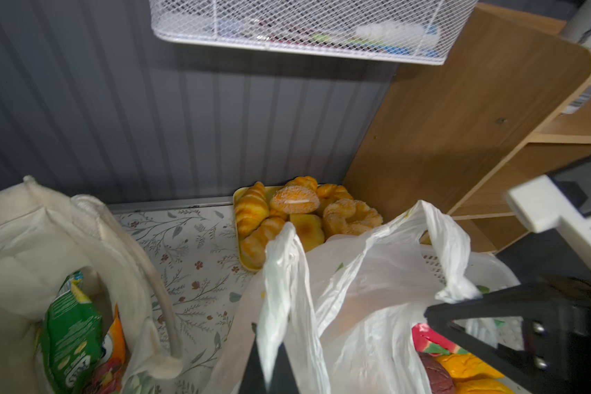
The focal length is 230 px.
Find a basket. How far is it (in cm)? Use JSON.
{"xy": [404, 31], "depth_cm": 30.3}
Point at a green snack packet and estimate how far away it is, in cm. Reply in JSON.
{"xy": [68, 355], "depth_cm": 29.9}
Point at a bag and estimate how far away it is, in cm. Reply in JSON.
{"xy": [7, 248], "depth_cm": 25.9}
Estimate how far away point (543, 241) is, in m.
0.541
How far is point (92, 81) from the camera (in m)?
0.379
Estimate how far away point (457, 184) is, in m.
0.366
